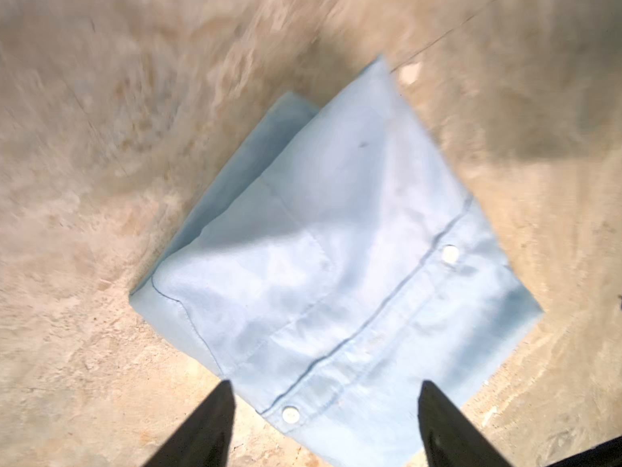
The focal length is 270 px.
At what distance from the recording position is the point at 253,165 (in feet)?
0.633

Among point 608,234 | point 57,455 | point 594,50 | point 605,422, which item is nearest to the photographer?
point 57,455

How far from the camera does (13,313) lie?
0.188 metres

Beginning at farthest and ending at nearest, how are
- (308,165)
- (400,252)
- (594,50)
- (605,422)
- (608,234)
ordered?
(605,422) → (608,234) → (594,50) → (400,252) → (308,165)

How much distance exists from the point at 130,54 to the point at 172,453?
21.3 centimetres

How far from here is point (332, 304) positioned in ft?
0.591

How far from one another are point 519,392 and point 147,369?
355 mm

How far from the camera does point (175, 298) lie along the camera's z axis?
17.0 centimetres

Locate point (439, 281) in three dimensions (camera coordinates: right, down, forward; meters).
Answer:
(0.096, 0.034, 0.195)

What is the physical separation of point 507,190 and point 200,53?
27.4cm

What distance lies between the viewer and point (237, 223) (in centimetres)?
16.6

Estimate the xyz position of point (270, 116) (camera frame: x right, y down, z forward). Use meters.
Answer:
(-0.029, -0.079, 0.198)

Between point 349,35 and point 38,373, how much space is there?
315 millimetres

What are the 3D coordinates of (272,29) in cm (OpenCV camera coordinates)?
(-2.7, -13.5, 19.5)

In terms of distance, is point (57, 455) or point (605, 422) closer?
point (57, 455)

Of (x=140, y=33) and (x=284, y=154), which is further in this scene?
(x=140, y=33)

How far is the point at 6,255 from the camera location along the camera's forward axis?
0.603 feet

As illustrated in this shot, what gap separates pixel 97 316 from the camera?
19.7 cm

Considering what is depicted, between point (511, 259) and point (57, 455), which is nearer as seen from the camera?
point (57, 455)

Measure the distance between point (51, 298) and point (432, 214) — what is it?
26.5 centimetres

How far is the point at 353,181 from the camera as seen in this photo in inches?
6.48

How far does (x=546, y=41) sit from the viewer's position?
232 millimetres

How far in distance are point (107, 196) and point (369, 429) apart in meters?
0.245
